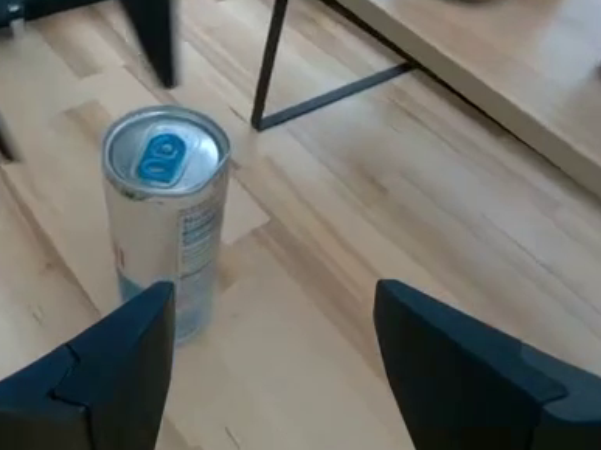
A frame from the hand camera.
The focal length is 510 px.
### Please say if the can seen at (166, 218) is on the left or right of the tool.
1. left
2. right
1. left

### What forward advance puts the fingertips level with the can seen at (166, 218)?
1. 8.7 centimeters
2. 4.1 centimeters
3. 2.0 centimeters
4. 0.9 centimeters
1. 8.7 centimeters

